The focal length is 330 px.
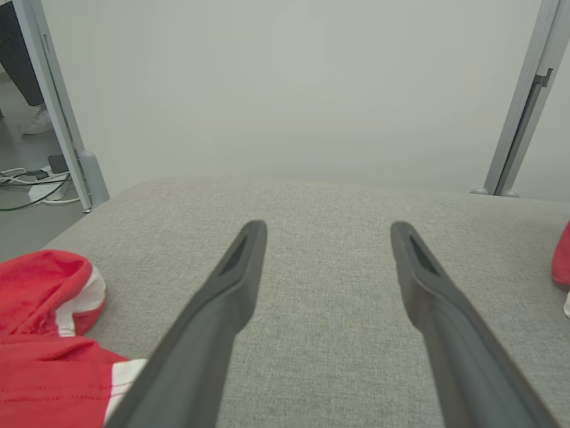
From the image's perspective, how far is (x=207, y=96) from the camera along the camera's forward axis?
73.2 cm

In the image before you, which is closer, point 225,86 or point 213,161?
point 225,86

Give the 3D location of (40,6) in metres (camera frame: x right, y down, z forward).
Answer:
(-0.499, -0.426, 0.715)

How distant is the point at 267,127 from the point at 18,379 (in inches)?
24.86

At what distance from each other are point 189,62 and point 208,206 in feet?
1.433

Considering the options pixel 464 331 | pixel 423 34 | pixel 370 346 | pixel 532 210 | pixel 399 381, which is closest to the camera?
pixel 464 331

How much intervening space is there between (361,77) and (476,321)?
64.4 centimetres

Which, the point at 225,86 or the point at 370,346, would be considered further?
the point at 225,86

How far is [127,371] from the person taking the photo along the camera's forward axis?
184mm

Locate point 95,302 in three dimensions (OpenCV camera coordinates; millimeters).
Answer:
(-135, 63, 256)

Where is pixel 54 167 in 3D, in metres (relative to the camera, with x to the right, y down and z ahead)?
(-0.852, -0.174, 1.330)

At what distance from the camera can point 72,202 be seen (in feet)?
3.923

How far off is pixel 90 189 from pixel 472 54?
981mm

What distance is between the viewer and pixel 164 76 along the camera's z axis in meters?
0.730

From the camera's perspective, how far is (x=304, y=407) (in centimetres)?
19.1

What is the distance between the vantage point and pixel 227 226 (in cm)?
35.7

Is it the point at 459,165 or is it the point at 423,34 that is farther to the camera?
the point at 459,165

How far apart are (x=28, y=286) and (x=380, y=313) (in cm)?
24.7

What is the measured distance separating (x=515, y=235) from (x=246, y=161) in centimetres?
60.0

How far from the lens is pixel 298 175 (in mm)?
773

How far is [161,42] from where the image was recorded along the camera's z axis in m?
0.693

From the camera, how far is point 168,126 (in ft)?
2.604

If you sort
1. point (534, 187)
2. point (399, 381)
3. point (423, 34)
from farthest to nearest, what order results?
point (534, 187) → point (423, 34) → point (399, 381)
